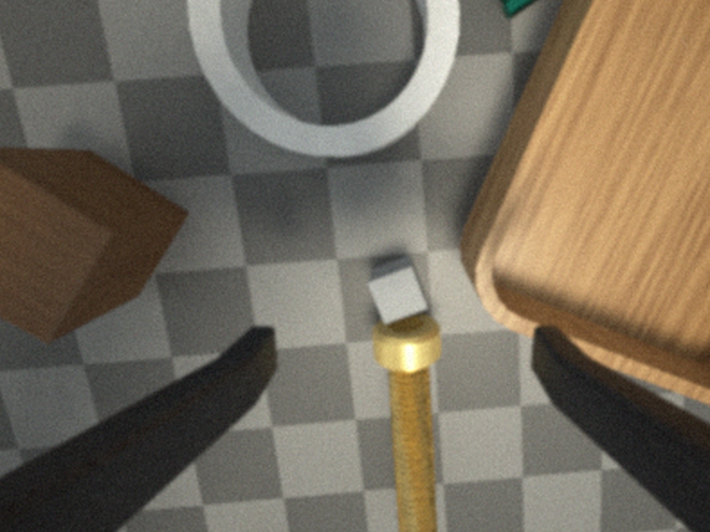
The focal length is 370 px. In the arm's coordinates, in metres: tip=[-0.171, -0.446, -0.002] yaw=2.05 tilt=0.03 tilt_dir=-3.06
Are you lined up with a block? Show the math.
Block: at (397, 289)
Where the gripper would land: (404, 287)
Gap right in the picture ≈ -0.003 m
Gap up in the picture ≈ -0.001 m
Picture right, in the arm's axes = (cos(yaw), sin(yaw)) = (cos(2.05), sin(2.05)) = (-0.461, 0.887)
Picture up, in the arm's axes = (-sin(yaw), cos(yaw)) = (-0.887, -0.461)
Move = gap right * picture right + gap up * picture up = -0.003 * (-0.461, 0.887) + (-0.001) * (-0.887, -0.461) = (0.002, -0.002) m
Goal = tip + move = (-0.171, -0.446) + (0.002, -0.002) = (-0.169, -0.448) m
Length of the move = sqrt(0.002^2 + (-0.002)^2) = 0.003 m
Lined up (within 0.02 m)? 0.003 < 0.02, so yes
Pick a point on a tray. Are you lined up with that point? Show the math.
Tray: at (700, 148)
Where the gripper would land: (404, 287)
Gap right in the picture ≈ 0.136 m
Gap up in the picture ≈ 0.059 m
Picture right, in the arm's axes = (cos(yaw), sin(yaw)) = (cos(2.05), sin(2.05)) = (-0.461, 0.887)
Picture up, in the arm's axes = (-sin(yaw), cos(yaw)) = (-0.887, -0.461)
Move = gap right * picture right + gap up * picture up = 0.136 * (-0.461, 0.887) + 0.059 * (-0.887, -0.461) = (-0.115, 0.093) m
Goal = tip + move = (-0.171, -0.446) + (-0.115, 0.093) = (-0.286, -0.353) m
Length of the move = sqrt((-0.115)^2 + 0.093^2) = 0.148 m
Lined up (within 0.02 m)? 0.148 >= 0.02, so no
